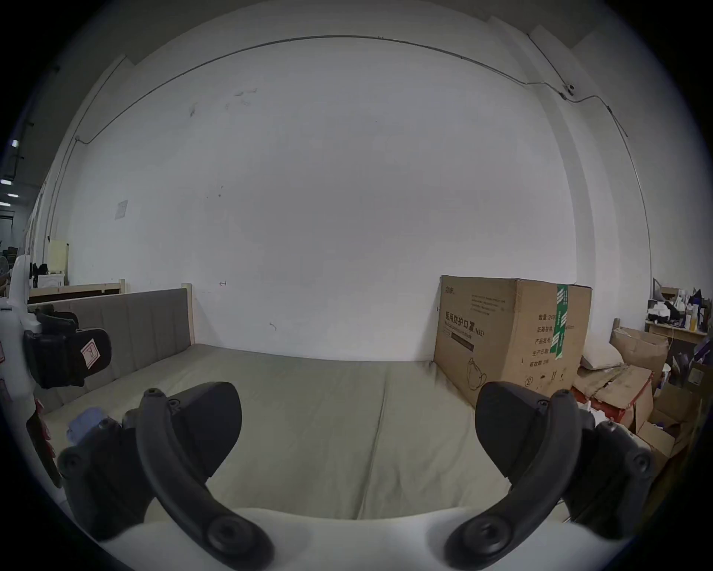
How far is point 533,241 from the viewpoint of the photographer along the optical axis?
111.6 centimetres

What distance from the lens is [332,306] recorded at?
110.7 centimetres

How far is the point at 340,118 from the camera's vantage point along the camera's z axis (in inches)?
40.88

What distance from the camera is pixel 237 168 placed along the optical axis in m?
1.042

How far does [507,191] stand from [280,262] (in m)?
1.504

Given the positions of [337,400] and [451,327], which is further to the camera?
[451,327]

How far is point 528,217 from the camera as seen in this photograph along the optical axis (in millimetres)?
1103

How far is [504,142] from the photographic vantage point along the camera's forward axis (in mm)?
1059

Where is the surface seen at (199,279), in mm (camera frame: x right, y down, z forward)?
(-968, -40, 1071)

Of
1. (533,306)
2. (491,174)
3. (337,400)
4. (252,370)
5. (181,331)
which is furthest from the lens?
(491,174)

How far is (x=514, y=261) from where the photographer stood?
112.2 centimetres

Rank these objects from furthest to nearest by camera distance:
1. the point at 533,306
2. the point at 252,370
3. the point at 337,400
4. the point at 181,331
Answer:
the point at 181,331 → the point at 252,370 → the point at 337,400 → the point at 533,306

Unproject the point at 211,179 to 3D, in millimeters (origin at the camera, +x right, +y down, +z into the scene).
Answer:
(-931, -683, 1039)

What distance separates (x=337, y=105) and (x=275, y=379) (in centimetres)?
159.3

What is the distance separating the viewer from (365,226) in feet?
3.569

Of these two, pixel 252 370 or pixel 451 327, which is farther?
pixel 451 327

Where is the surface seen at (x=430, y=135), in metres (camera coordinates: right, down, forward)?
(0.463, -0.941, 1.056)

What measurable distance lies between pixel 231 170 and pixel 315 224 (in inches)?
27.02

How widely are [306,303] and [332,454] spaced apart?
77.8 cm

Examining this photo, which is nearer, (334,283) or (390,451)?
(390,451)

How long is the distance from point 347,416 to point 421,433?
246 mm

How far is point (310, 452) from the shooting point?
0.433 metres

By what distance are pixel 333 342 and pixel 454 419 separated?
724 millimetres
